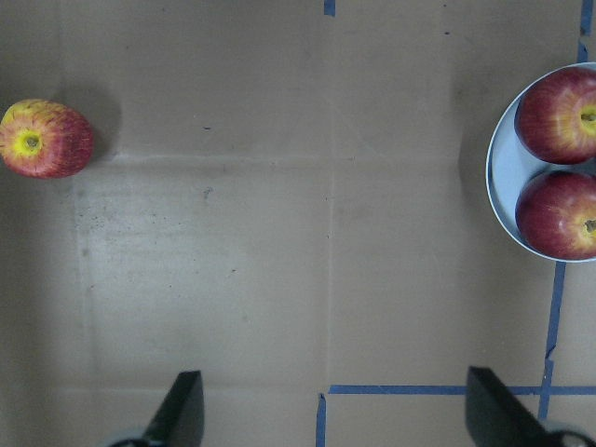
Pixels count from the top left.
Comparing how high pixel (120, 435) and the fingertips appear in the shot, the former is lower.
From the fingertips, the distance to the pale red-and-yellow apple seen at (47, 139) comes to 314 millimetres.
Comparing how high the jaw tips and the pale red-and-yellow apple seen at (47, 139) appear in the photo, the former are lower.
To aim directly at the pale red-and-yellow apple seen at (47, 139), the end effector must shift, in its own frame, up.
